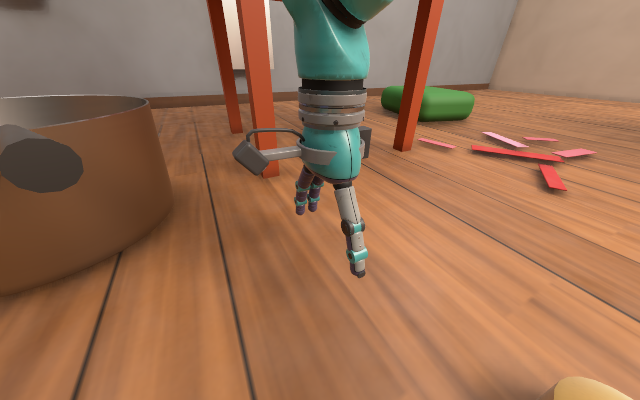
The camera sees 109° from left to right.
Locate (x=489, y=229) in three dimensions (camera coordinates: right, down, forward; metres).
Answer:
(0.286, 0.050, 0.386)

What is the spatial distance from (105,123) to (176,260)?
7.52 inches

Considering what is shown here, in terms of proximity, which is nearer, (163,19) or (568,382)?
(568,382)

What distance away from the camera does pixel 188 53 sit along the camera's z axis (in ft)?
4.197

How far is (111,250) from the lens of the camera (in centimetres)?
31.7

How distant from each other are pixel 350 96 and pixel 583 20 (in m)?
3.083

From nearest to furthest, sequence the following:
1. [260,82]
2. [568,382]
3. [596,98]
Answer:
[568,382] → [260,82] → [596,98]

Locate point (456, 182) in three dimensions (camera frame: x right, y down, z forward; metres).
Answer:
(0.322, -0.041, 0.538)

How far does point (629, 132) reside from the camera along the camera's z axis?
96.4 centimetres

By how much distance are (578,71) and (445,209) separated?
275.3cm

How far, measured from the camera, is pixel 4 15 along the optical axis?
3.136ft

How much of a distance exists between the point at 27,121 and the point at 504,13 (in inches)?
132.29

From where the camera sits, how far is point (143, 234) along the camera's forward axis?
0.354 meters

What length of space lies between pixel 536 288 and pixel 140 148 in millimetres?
563

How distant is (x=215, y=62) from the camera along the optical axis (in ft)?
4.440

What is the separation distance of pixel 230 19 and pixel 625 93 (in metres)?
2.926

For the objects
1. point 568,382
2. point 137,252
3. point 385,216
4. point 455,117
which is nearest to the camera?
point 568,382

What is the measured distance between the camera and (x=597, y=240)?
14.36 inches

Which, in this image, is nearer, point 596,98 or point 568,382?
point 568,382

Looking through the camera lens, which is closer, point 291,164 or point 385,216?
point 385,216

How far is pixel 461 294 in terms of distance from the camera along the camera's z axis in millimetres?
276

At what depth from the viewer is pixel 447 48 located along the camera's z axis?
2.085 metres

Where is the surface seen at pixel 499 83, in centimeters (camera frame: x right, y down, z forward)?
(195.6, -127.0, 249.0)
